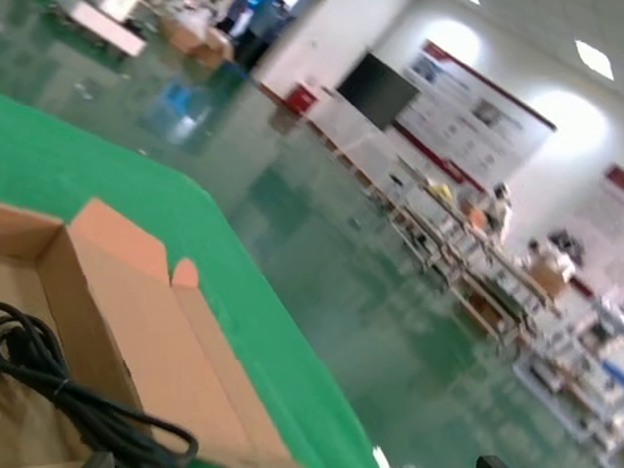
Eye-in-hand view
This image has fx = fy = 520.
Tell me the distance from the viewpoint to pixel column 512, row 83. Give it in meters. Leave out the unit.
5.57
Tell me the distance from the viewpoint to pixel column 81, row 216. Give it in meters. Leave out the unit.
0.50
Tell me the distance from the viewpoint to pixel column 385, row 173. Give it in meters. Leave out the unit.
5.97
